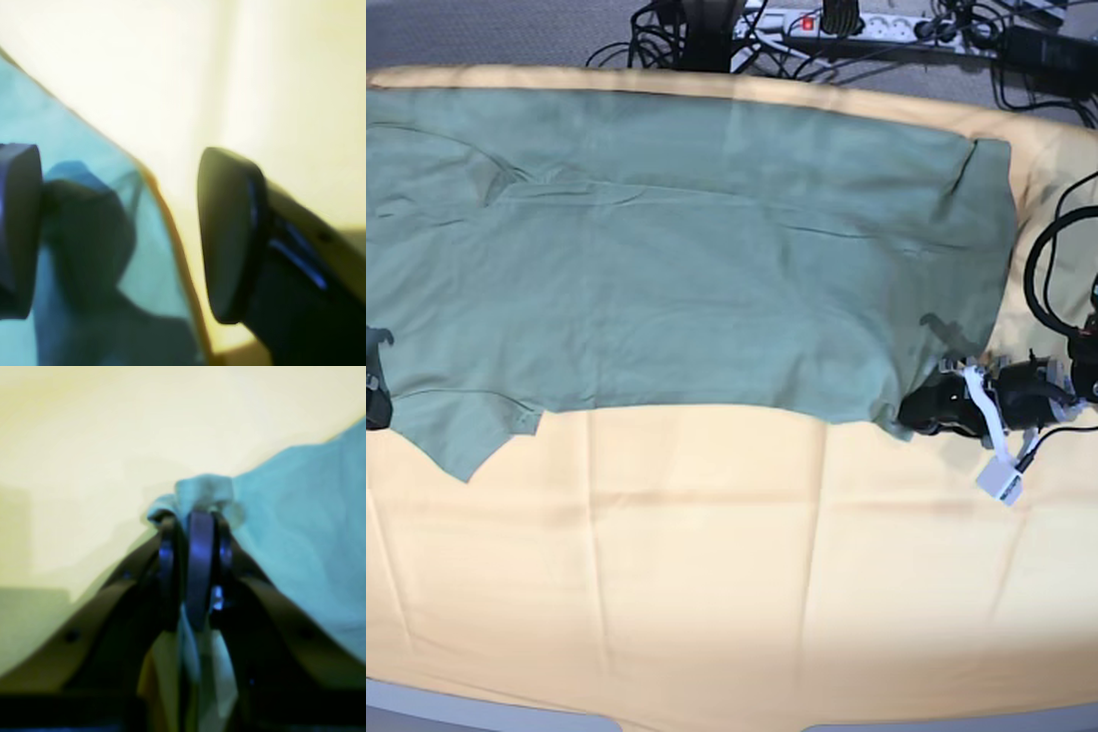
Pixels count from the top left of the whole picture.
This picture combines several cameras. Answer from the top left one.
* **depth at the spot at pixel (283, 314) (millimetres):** 84
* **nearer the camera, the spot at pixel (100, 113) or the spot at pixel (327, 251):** spot at pixel (327, 251)
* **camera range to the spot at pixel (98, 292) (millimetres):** 132
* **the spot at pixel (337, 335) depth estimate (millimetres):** 70
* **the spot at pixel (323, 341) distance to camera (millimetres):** 73
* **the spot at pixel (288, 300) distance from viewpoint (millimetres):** 82
